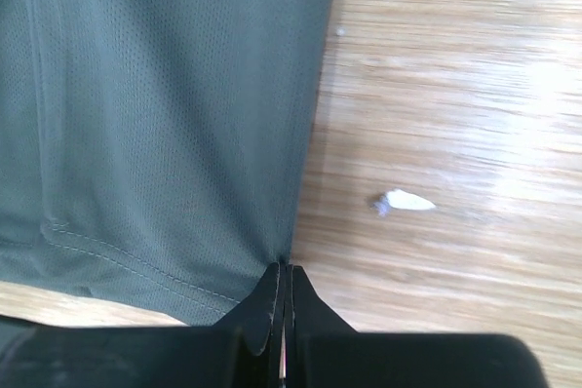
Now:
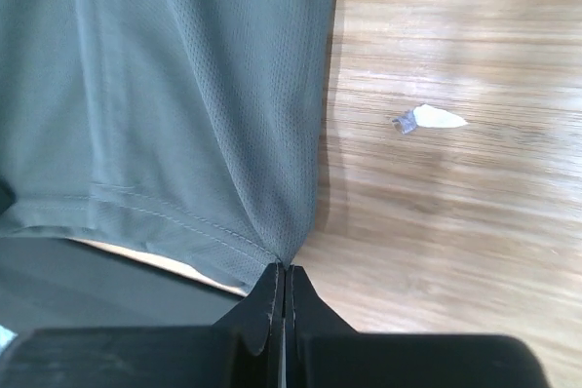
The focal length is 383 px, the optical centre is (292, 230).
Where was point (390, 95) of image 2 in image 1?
[366, 179]
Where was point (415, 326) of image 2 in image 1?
hidden
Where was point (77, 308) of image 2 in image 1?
out of view
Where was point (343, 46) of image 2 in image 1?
[324, 134]
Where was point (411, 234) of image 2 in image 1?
[387, 300]
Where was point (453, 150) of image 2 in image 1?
[424, 229]
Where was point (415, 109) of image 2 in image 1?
[389, 193]
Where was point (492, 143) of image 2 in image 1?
[458, 223]
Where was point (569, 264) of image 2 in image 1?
[521, 320]
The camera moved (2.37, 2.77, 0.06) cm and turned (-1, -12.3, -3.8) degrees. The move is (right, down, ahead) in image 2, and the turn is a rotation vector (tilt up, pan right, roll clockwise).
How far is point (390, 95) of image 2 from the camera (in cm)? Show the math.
In image 1: (366, 179)
Lens distortion: small
With the camera's turn undone = (366, 179) rotated by (1, 12.3, 3.8) degrees = (460, 177)
Parallax in y = 177 − 95 = 82 px
Pixels from centre = 177 − 230 = -53 px
Depth = (focal length × move down − pixels from centre × move ahead) / parallax = (383 × 2.77 − (-53) × 0.06) / 82 = (1060.91 − (-3.18)) / 82 = 1064.09 / 82 = 13.0 cm
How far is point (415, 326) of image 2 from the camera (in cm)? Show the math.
In image 1: hidden, so can't triangulate
Depth by eye ≈ 15.5 cm
